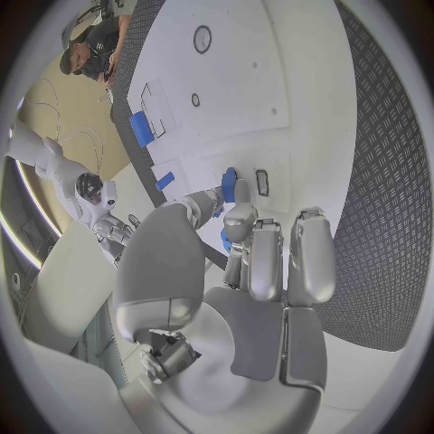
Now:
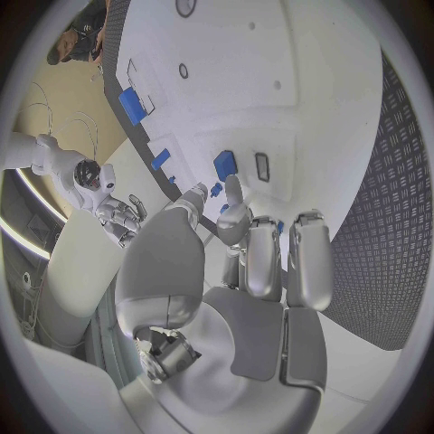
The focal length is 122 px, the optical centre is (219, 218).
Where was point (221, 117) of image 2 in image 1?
[225, 142]
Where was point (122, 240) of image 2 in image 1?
[118, 259]
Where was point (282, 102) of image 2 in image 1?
[277, 125]
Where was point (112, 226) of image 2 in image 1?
[109, 244]
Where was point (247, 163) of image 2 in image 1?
[248, 181]
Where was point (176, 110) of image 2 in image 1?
[184, 135]
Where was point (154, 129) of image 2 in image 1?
[160, 154]
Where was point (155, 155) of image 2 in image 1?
[159, 178]
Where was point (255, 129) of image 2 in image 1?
[255, 150]
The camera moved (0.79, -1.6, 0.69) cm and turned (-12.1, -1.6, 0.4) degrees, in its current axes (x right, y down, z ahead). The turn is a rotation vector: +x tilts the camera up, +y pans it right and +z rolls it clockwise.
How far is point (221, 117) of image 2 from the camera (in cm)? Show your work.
Match in image 1: (225, 142)
Lens distortion: too large to triangulate
Depth by eye ≈ 9.7 cm
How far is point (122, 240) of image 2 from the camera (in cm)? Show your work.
Match in image 1: (118, 259)
Lens distortion: too large to triangulate
Depth by eye ≈ 25.3 cm
